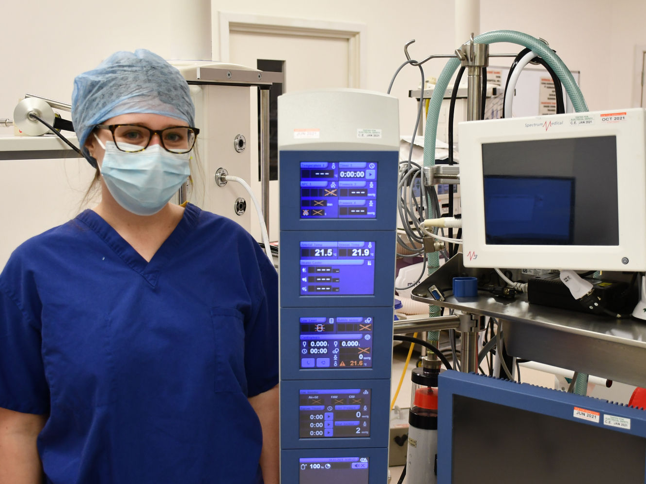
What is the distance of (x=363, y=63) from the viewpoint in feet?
14.0

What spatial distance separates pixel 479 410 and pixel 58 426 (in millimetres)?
870

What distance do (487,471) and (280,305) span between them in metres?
0.65

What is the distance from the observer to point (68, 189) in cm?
346

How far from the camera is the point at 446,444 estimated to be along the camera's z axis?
1367 mm

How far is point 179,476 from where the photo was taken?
3.41 ft

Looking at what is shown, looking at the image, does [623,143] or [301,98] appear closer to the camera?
[301,98]

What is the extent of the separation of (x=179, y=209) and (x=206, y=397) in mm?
370

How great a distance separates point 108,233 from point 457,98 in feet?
5.11

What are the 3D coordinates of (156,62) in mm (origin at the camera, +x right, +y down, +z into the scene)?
(-302, -326, 1074)

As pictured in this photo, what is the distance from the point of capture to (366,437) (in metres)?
1.12

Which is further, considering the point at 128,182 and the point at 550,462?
the point at 550,462

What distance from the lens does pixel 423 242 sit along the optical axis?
5.32 ft

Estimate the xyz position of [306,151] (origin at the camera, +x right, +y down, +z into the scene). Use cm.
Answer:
(-3, -16, 104)

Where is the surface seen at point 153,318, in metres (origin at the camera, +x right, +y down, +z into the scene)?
(-0.29, 0.13, 1.02)

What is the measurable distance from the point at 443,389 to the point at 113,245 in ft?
2.58

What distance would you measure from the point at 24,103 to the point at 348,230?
3.15 feet

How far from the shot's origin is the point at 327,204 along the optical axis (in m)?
1.06

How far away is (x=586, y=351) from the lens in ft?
4.45

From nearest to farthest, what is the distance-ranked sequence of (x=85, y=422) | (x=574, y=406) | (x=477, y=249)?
(x=85, y=422) → (x=574, y=406) → (x=477, y=249)

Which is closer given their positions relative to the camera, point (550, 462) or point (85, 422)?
point (85, 422)

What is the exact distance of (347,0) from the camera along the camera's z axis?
417cm

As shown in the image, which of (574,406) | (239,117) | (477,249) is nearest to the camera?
(574,406)
